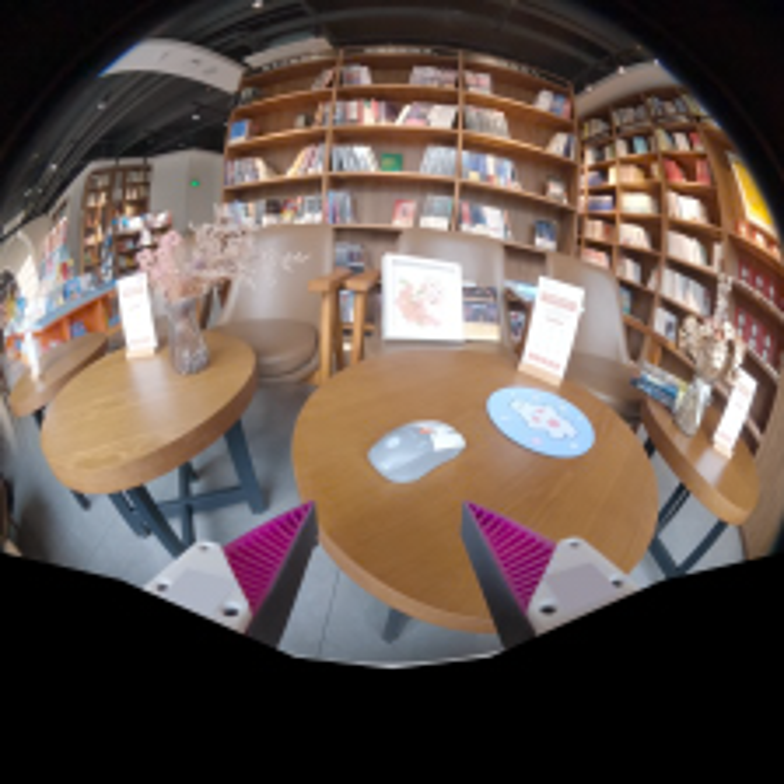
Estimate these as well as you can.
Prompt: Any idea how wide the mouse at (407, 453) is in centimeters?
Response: around 5.8 centimetres

